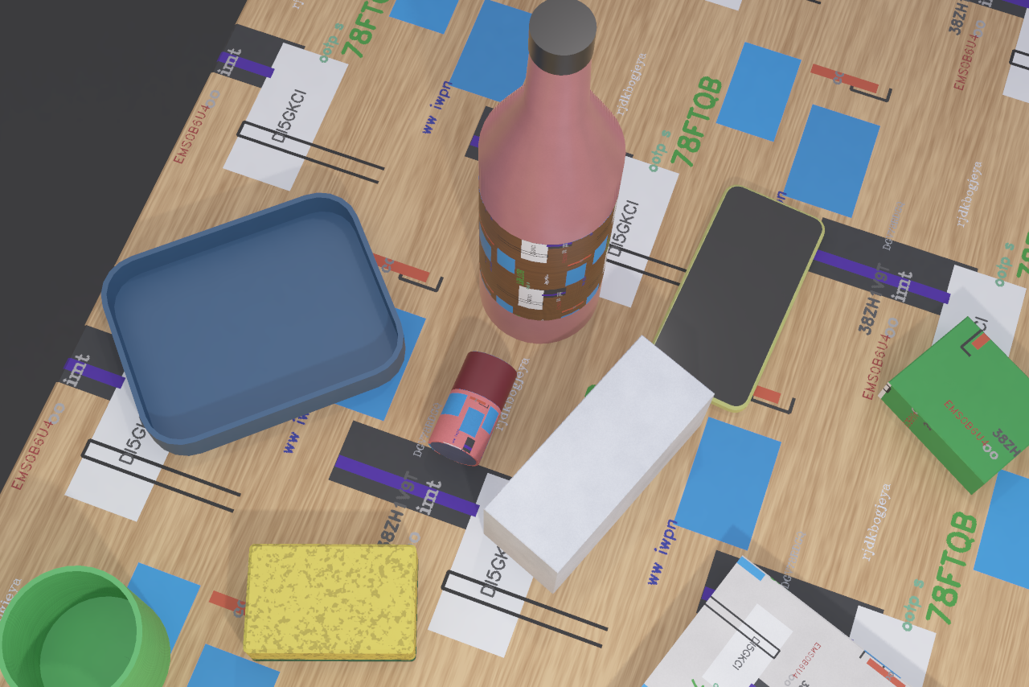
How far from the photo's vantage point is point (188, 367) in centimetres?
91.6

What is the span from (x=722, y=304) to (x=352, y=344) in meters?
0.231

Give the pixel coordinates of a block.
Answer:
[596,463]

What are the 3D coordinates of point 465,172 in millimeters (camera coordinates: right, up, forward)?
(-32, 111, 970)

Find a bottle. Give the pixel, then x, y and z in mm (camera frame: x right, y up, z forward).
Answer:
(548,185), at (17, 78, 741)

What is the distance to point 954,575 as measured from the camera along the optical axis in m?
0.883

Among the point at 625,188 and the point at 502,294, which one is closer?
the point at 502,294

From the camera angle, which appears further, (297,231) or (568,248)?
(297,231)

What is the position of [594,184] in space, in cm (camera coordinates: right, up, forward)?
(4.0, 8.0, 74.9)

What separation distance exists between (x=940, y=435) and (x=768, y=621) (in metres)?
0.155

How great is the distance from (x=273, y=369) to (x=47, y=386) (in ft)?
2.711

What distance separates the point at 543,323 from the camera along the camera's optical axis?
897 mm

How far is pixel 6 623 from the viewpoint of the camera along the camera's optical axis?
0.789 m

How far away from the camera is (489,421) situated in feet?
2.900

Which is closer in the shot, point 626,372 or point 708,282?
point 626,372

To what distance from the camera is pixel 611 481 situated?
836 millimetres

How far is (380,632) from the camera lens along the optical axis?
0.833 meters

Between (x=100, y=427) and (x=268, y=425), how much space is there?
102 millimetres

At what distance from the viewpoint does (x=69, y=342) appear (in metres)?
1.674
